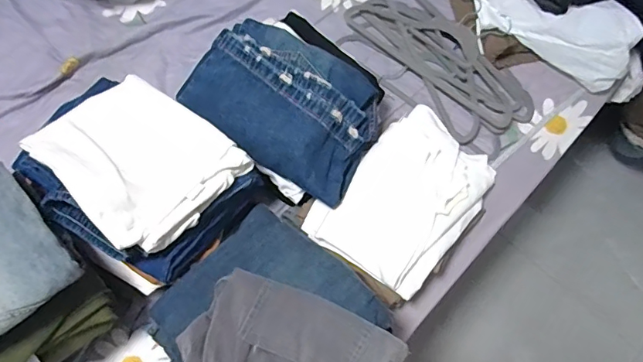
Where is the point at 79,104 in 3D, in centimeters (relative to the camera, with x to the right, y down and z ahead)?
(-40.5, -12.9, 78.4)

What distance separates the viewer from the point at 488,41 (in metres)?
0.985

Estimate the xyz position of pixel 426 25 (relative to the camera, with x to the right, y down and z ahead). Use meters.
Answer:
(0.227, -0.334, 1.009)

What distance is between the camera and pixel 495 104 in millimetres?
950

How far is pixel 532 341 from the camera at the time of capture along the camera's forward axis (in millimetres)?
1385

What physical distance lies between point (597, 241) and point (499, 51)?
2.647 feet

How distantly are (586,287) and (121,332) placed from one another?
4.231ft

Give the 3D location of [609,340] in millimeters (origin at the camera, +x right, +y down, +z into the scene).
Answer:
(819, 454, 1334)

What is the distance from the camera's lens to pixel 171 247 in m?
0.693

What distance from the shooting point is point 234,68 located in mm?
845

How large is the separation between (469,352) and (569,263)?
413 millimetres

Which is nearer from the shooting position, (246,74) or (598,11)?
(246,74)

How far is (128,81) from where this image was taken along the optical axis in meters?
0.800

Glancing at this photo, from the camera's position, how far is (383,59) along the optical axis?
39.04 inches

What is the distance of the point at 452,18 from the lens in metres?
1.007

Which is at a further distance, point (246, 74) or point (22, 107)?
point (22, 107)

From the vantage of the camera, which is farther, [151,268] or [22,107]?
[22,107]

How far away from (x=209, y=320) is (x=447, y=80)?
67.6 centimetres

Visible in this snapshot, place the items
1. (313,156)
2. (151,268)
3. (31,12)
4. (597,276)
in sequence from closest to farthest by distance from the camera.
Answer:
1. (151,268)
2. (313,156)
3. (31,12)
4. (597,276)

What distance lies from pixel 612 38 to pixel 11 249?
1.080 metres

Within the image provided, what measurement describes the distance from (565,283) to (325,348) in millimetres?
1100

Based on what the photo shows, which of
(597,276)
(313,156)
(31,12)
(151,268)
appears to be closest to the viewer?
(151,268)

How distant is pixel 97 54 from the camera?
0.977 meters
